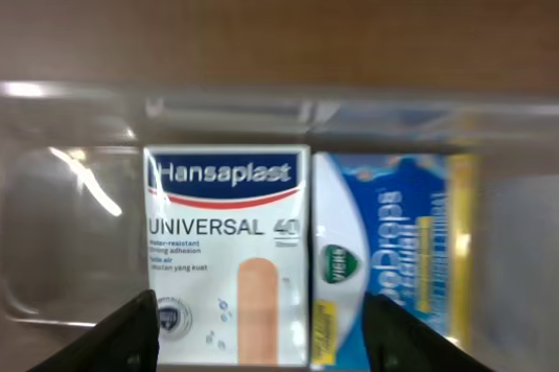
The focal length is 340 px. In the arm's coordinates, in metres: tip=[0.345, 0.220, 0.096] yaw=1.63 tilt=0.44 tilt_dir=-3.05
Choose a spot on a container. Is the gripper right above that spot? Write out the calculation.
Container: at (44, 255)
Spot straight below the gripper: (272, 258)
Error right in the image ≈ -0.144 m
Error up in the image ≈ -0.012 m
Image right, in the arm's axes = (cos(yaw), sin(yaw)) = (cos(1.63), sin(1.63)) = (-0.059, 0.998)
Image up, in the arm's axes = (-sin(yaw), cos(yaw)) = (-0.998, -0.059)
Move = error right × image right + error up × image up = -0.144 × (-0.059, 0.998) + (-0.012) × (-0.998, -0.059) = (0.020, -0.143) m
Goal = tip + move = (0.345, 0.220) + (0.020, -0.143) = (0.365, 0.077) m
Distance to move = √(0.020² + (-0.143)²) = 0.144 m
Lined up (within 0.02 m)? 0.144 ≥ 0.02, so no
